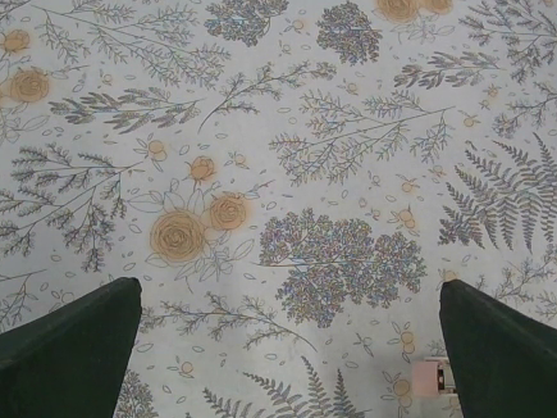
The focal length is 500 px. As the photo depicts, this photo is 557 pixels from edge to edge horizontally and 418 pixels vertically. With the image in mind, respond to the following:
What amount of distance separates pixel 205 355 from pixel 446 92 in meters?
0.298

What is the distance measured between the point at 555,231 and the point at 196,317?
0.305m

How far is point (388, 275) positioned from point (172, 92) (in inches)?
8.68

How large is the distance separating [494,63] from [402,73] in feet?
0.306

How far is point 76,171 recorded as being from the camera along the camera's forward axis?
370 mm

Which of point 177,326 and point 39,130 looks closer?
point 177,326

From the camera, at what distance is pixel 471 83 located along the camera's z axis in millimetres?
442

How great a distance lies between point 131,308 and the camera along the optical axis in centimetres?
14.5

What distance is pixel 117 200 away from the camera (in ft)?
1.206

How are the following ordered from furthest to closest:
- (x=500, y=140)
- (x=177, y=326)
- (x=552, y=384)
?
(x=500, y=140) → (x=177, y=326) → (x=552, y=384)

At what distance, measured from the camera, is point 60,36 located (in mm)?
398

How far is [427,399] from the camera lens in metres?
0.358

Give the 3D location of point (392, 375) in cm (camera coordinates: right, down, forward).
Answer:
(8.4, 12.2, 35.9)

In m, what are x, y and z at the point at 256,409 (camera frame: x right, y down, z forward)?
(-0.015, 0.139, 0.340)

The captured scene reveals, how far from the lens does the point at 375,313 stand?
0.371 metres

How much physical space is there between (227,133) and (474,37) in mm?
250

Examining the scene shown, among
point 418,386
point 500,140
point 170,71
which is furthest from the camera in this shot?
point 500,140

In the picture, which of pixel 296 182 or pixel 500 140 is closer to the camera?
pixel 296 182

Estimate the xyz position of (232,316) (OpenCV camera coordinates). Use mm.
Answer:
(-33, 76, 355)

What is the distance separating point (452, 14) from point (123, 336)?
0.439 metres

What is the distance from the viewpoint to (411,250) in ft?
1.276

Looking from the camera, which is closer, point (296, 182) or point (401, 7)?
point (296, 182)

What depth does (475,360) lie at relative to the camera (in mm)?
118
